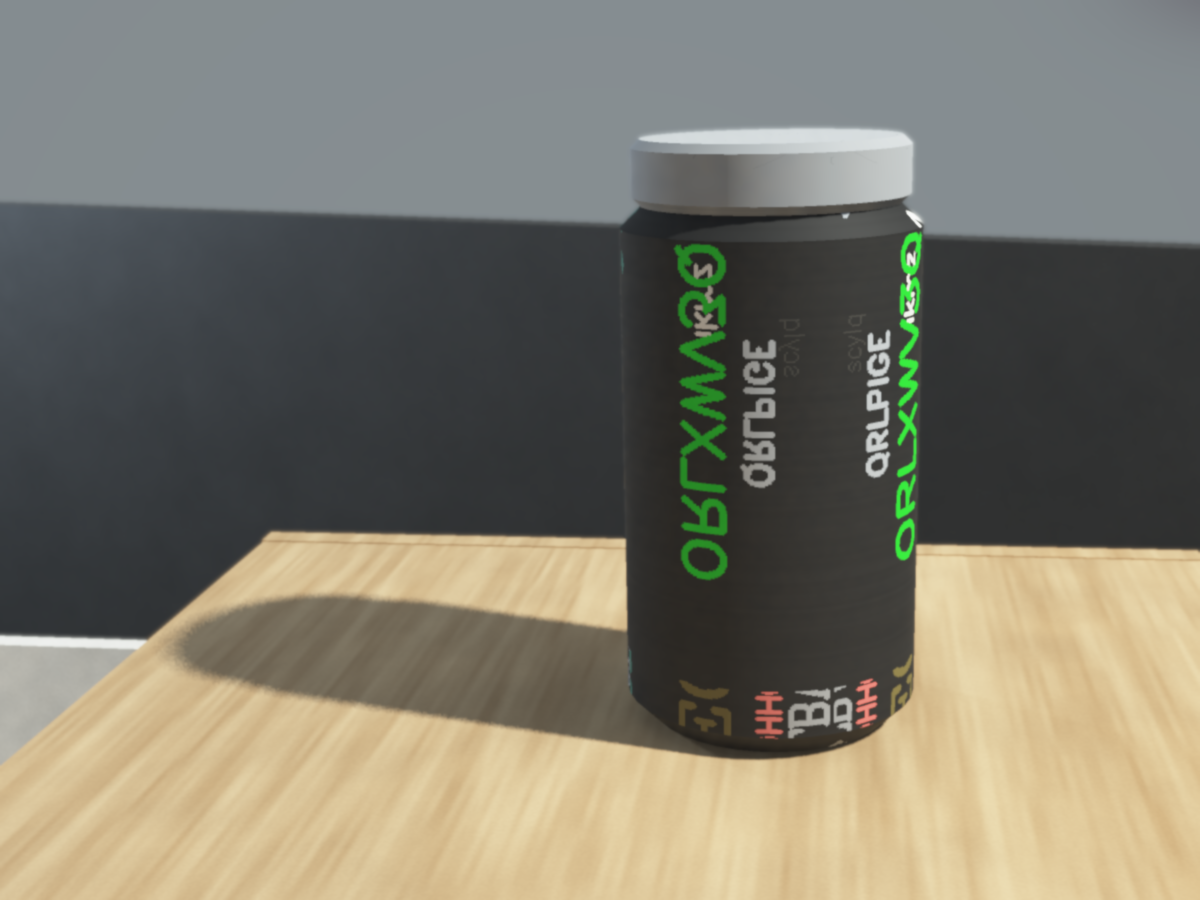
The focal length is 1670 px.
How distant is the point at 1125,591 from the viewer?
0.49 m

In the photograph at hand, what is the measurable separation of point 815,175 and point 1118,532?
1.724ft

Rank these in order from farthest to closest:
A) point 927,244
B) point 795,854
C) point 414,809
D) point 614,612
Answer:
point 927,244 > point 614,612 > point 414,809 > point 795,854

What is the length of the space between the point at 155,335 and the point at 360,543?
23.96 inches

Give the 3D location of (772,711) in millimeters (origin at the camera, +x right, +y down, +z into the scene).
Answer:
(39, 59, 374)

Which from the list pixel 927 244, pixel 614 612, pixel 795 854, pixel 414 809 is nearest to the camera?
pixel 795 854

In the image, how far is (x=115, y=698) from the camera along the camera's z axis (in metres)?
0.42

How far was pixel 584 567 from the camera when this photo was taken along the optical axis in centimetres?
52.1

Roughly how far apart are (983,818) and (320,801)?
5.57 inches

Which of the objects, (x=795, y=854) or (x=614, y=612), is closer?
(x=795, y=854)

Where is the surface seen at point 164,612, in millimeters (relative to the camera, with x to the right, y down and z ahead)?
(-303, 113, 1164)

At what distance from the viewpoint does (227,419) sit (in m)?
1.09

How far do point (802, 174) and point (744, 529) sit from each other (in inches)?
3.05

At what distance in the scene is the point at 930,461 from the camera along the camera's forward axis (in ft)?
2.83

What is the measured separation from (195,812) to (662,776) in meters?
0.10

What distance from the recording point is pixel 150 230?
109.3cm

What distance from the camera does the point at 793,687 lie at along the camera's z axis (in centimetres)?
37.3

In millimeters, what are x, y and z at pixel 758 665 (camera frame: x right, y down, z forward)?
(35, 48, 372)

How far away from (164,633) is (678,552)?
17.3 centimetres

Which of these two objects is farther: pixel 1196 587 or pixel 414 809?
pixel 1196 587

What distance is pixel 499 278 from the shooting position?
3.172 feet

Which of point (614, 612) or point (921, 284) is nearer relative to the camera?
point (921, 284)

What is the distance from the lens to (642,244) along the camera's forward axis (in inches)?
14.41
